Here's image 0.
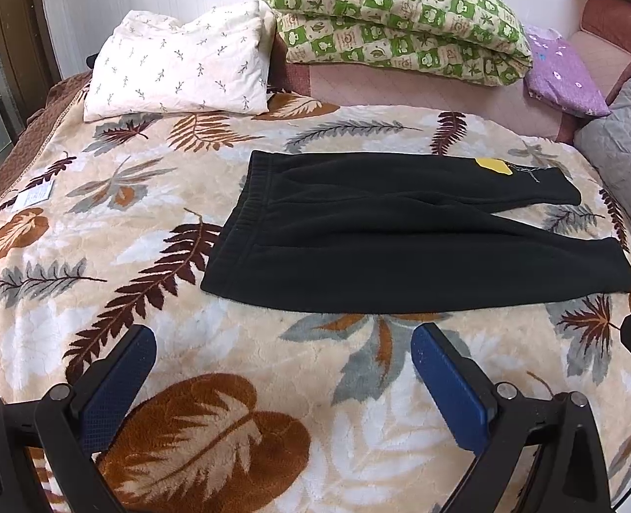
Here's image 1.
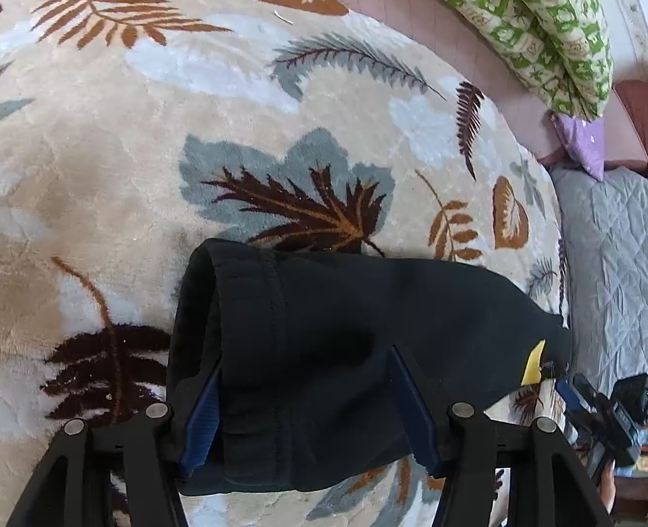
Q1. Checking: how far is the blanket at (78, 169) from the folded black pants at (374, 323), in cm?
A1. About 16.1 cm.

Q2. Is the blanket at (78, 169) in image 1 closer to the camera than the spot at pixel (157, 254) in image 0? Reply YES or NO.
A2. YES.

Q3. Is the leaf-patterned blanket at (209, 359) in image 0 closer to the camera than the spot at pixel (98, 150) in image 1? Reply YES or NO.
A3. NO.

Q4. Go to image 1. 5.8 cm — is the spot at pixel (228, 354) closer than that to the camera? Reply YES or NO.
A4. NO.

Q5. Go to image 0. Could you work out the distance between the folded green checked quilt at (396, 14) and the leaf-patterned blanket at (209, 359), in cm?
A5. About 52.7 cm.

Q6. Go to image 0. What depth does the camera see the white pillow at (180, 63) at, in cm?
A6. About 41.8 cm.

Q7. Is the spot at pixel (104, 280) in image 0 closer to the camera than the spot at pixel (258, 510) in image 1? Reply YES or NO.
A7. NO.

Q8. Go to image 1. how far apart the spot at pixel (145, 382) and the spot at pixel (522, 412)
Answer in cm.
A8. About 42.5 cm.

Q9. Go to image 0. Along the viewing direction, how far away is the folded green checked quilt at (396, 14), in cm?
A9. About 35.5 cm.

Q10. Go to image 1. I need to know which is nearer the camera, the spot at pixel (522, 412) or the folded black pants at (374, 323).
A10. The folded black pants at (374, 323).

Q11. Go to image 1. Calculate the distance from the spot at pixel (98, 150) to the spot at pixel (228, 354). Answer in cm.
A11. About 11.6 cm.

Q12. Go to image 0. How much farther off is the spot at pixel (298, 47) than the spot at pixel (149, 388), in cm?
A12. About 26.9 cm.

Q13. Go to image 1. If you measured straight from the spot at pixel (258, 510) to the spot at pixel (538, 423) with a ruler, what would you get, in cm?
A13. About 13.9 cm.

